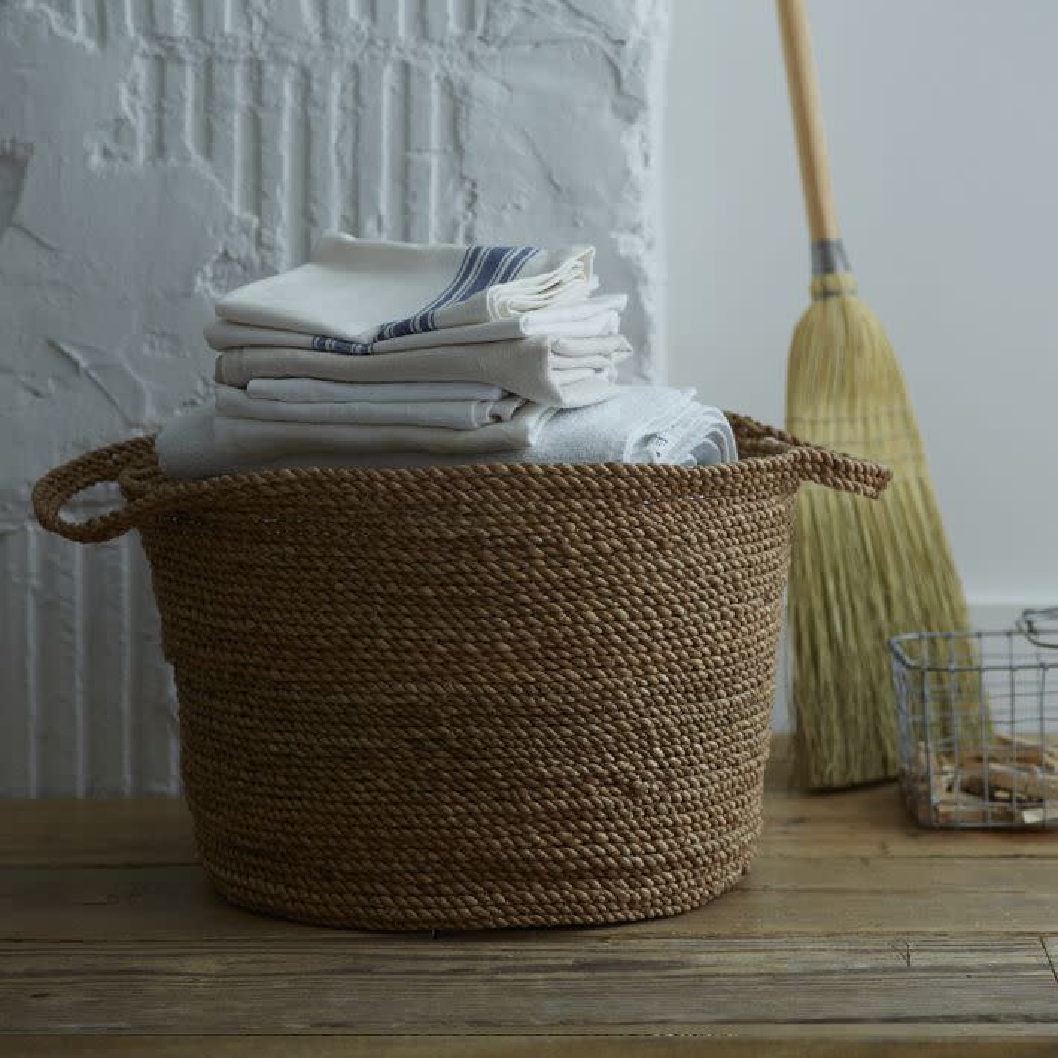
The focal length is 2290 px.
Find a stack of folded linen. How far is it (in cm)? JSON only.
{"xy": [407, 359], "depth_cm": 152.2}
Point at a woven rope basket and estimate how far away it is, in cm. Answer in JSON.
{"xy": [468, 678], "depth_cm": 151.5}
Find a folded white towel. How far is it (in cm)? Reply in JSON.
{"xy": [488, 444], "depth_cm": 151.6}
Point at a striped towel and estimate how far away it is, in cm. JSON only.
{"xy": [407, 289], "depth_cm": 161.9}
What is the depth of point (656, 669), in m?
1.538
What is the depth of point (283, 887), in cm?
158.4
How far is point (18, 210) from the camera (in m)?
1.912
